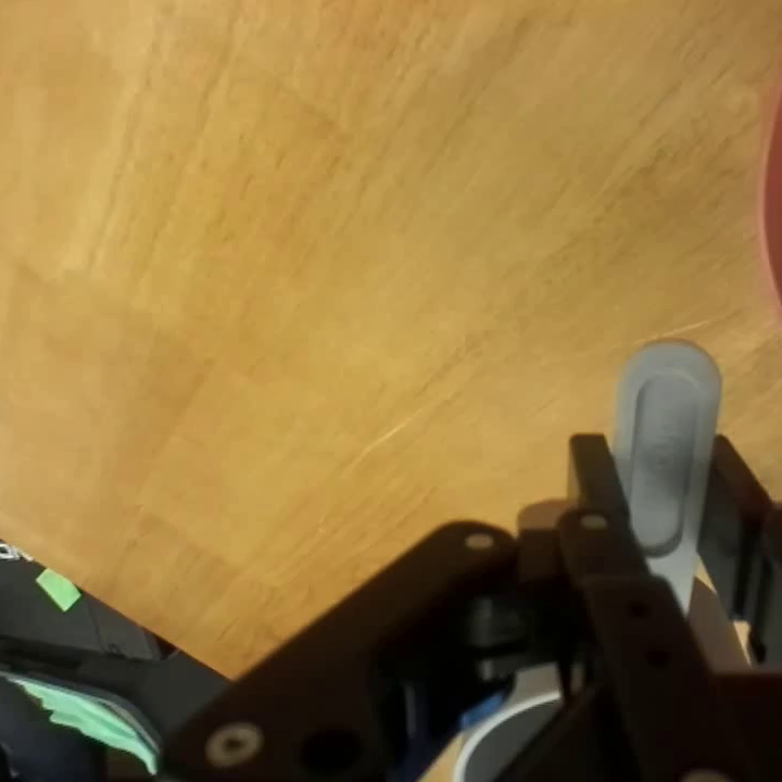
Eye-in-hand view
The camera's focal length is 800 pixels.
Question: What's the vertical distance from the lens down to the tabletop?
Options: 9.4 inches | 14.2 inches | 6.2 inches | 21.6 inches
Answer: 9.4 inches

